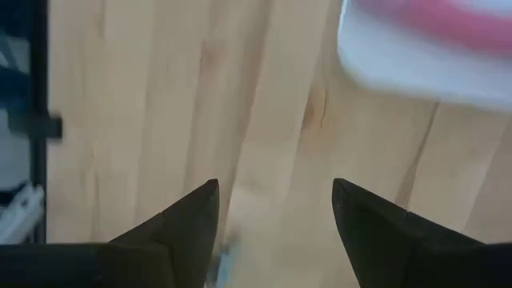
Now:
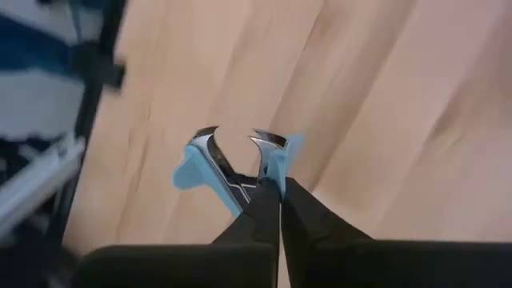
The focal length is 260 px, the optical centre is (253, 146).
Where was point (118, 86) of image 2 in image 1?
[60, 137]
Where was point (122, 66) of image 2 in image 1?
[59, 118]
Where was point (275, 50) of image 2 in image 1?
[177, 85]
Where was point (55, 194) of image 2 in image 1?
[28, 237]
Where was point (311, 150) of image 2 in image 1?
[222, 155]
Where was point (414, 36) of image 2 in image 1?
[271, 58]
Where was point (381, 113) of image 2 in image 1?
[263, 118]
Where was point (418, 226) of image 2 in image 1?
[308, 194]
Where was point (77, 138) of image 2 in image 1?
[35, 186]
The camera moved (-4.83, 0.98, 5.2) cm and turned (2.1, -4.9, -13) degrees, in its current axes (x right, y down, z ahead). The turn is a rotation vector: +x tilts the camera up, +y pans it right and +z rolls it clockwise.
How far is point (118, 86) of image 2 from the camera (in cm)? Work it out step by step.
Same point in image 1: (60, 137)
Lens distortion: small
With the camera's turn undone = (60, 137) rotated by (-2.1, 4.9, 13) degrees = (98, 108)
Parallax in y = 108 − 86 = 22 px
Pixels from centre = 108 − 146 = -38 px
Depth = (focal length × move down − pixels from centre × move ahead) / parallax = (260 × 0.98 − (-38) × 5.2) / 22 = (254.8 − (-197.6)) / 22 = 452.4 / 22 = 20.6 cm
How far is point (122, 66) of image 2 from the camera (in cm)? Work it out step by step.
Same point in image 1: (59, 118)
Lens distortion: small
With the camera's turn undone = (59, 118) rotated by (-2.1, 4.9, 13) degrees = (102, 91)
Parallax in y = 91 − 66 = 25 px
Pixels from centre = 91 − 146 = -55 px
Depth = (focal length × move down − pixels from centre × move ahead) / parallax = (260 × 0.98 − (-55) × 5.2) / 25 = (254.8 − (-286)) / 25 = 540.8 / 25 = 21.6 cm
